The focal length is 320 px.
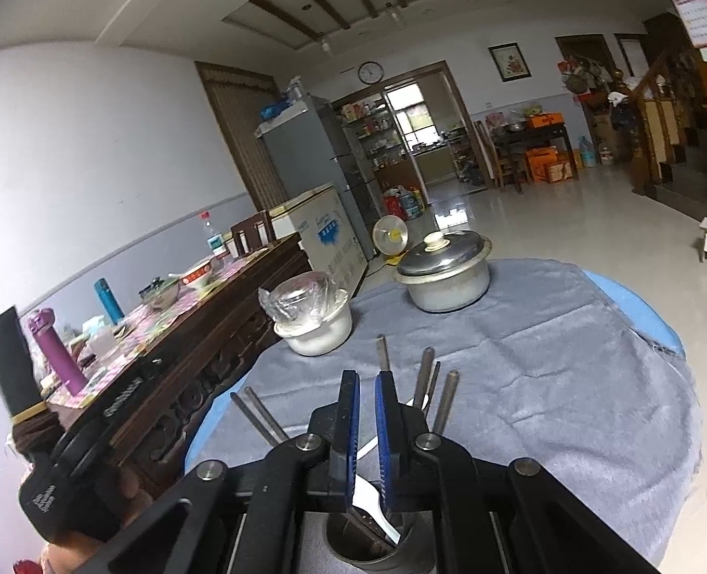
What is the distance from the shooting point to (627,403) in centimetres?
25.4

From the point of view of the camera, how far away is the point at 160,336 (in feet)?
1.920

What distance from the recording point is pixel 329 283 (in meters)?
0.684

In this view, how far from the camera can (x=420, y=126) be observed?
4.387 meters

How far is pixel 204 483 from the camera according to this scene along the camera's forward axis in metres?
0.060

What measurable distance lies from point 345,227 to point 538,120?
109.83 inches

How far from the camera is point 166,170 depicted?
1.796 metres

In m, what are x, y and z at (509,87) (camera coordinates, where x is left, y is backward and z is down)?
(-2.180, -3.494, -2.873)

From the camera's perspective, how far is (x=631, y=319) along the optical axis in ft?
1.163

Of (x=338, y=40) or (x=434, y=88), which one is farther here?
(x=434, y=88)

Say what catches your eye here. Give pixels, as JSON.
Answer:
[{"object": "white plastic spoon", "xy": [366, 496]}, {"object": "dark cylindrical utensil holder", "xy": [383, 548]}]

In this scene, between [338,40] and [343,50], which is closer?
[338,40]

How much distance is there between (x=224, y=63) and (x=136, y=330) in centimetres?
317.9

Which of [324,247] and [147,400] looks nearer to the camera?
[147,400]

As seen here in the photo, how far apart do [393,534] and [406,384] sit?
0.943ft

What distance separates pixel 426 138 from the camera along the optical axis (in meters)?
4.472

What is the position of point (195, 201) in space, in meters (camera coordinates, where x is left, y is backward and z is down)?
(1.120, -2.009, -0.607)

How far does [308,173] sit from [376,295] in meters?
2.502
